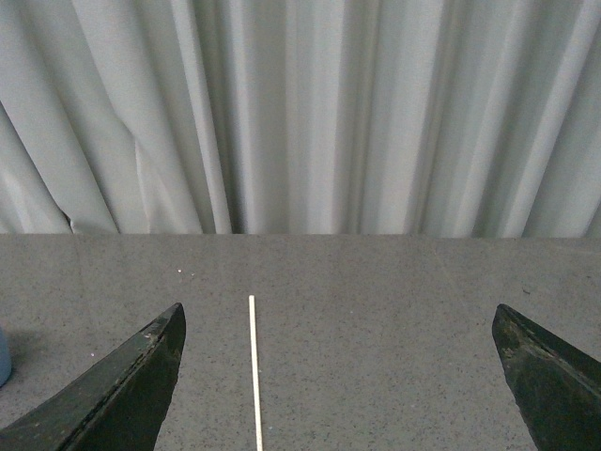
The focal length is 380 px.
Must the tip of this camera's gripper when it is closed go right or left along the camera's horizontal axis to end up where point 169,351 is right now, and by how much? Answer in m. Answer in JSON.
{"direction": "left", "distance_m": 0.039}

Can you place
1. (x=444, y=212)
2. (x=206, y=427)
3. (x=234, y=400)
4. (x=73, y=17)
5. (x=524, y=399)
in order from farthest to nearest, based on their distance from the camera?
(x=444, y=212) → (x=73, y=17) → (x=234, y=400) → (x=206, y=427) → (x=524, y=399)

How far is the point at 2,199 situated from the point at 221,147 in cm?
40.6

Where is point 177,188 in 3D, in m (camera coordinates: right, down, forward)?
(-0.212, -0.072, 0.644)

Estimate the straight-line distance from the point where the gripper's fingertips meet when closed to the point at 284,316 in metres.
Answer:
0.418

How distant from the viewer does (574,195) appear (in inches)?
26.81

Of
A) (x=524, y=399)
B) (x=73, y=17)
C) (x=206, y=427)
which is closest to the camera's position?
(x=524, y=399)

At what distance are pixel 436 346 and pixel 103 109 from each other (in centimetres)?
60.5

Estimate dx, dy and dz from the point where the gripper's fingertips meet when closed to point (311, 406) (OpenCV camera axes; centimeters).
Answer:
(0.3, 16.3, 29.1)

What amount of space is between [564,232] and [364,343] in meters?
0.523

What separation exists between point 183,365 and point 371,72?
1.690 feet

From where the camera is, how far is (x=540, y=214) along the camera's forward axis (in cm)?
72.1

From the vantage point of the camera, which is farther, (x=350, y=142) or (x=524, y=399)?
(x=350, y=142)

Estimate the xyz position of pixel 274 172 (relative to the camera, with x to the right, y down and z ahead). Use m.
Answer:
(-0.048, -0.105, 0.682)

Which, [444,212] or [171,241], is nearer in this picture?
[171,241]

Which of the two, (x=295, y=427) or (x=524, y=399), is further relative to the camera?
(x=295, y=427)

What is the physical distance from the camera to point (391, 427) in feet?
1.219

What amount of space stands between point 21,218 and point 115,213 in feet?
0.570

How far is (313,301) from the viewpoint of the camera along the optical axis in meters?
0.534

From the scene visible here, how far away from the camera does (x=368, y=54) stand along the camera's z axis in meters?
0.587

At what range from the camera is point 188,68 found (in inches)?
21.02

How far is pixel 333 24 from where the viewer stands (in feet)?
1.717

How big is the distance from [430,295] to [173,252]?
0.422 metres

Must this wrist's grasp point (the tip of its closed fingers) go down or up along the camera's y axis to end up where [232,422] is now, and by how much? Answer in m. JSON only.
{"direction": "down", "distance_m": 0.172}

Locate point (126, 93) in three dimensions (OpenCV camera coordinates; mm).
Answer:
(-253, -198, 538)

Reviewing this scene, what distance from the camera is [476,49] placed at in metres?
0.566

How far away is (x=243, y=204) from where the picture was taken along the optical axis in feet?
2.272
